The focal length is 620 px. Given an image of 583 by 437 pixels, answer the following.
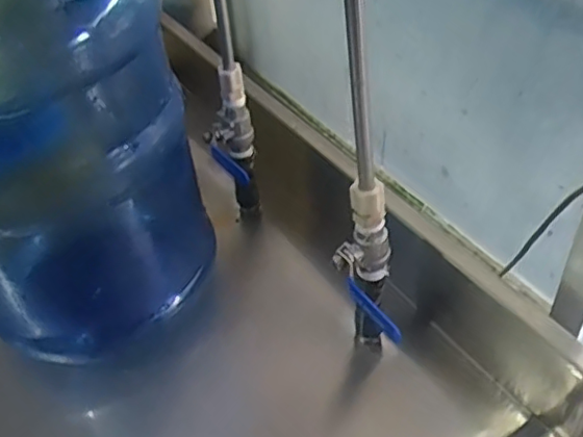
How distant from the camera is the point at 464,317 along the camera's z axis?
0.62 meters

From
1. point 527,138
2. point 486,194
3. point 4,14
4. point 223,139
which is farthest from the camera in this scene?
point 223,139

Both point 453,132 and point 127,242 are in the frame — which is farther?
point 453,132

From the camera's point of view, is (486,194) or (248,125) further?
(248,125)

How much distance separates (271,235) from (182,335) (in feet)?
0.67

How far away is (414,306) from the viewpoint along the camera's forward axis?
2.141 ft

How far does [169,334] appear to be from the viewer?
61.8 cm

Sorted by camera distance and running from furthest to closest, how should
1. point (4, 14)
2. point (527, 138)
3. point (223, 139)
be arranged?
point (223, 139)
point (527, 138)
point (4, 14)

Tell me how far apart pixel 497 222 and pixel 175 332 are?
13.39 inches

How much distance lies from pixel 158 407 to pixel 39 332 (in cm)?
13.4

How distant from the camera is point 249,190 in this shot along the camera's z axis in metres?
0.77

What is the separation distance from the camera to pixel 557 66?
49.9cm

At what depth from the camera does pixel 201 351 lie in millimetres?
636

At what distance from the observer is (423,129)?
2.222 feet

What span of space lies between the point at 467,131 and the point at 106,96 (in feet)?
1.14

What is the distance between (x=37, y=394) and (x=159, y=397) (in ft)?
0.41

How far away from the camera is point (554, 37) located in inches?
19.30

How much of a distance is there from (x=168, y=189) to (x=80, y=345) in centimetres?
18.3

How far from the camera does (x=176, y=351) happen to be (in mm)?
625

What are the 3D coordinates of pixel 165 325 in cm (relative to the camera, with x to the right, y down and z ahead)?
(-12.6, 10.6, 61.1)

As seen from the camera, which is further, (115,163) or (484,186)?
(484,186)

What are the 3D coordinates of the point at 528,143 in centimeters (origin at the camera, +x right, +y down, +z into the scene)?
(20.7, -6.6, 55.3)

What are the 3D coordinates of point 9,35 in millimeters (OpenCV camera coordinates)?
(-233, -151, 502)
